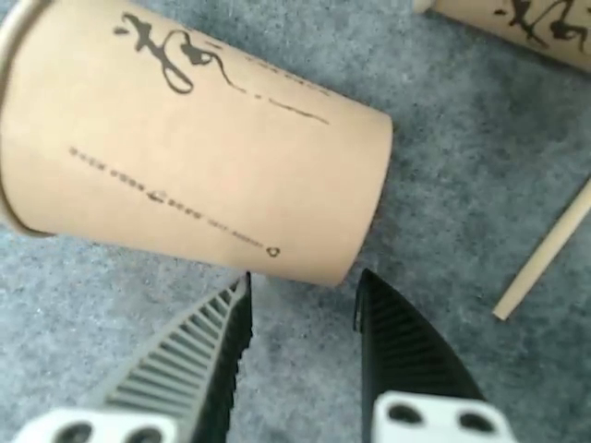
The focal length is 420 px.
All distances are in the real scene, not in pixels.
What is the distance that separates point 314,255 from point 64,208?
61 mm

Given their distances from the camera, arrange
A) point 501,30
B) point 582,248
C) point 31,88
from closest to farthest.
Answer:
point 31,88 < point 501,30 < point 582,248

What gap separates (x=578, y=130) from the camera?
0.477ft

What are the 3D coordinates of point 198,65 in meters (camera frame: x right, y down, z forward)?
(-0.022, -0.036, 0.096)

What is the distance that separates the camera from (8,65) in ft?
0.287

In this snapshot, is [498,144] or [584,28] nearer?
[584,28]

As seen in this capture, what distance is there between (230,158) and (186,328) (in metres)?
0.042

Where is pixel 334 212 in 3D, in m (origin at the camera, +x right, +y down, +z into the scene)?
(0.010, -0.002, 0.100)

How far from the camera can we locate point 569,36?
0.359ft

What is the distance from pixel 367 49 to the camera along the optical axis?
151 mm

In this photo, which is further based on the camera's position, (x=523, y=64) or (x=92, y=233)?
(x=523, y=64)

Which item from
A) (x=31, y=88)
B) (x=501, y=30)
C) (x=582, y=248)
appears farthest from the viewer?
(x=582, y=248)

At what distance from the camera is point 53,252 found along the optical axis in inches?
6.34

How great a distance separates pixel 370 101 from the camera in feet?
0.496

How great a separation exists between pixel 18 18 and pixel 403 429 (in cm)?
11.0

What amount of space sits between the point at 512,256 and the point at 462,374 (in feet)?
0.251

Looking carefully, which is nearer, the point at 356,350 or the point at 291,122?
the point at 291,122

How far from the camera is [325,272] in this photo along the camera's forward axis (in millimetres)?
110

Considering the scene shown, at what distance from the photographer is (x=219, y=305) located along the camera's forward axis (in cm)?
11.1

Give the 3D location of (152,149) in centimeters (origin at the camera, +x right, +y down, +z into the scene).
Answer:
(-3.2, -1.6, 9.3)

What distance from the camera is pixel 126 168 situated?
0.308ft

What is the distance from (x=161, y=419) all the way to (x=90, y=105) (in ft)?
0.215

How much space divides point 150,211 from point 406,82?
0.102 m
